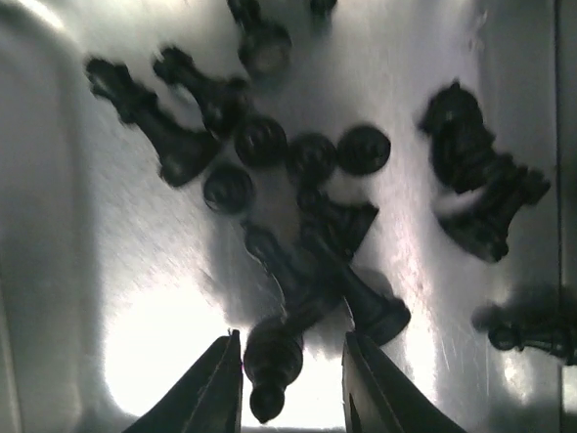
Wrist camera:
- What is the Euclidean distance between point (366, 138) and point (119, 293), in meters?
- 0.093 m
- how far away is point (197, 129) from the camera in this shot
(in meters)
- 0.120 m
- Distance of point (258, 346) from the lens, in meters?
- 0.117 m
- what is distance between point (258, 346) and point (147, 129)
(in meters)
- 0.073 m
- Please tell me the depth of point (276, 78) as seen from the camera. (in meters)
- 0.118 m
- What's the range from the camera to point (119, 293), in meters?
- 0.125 m
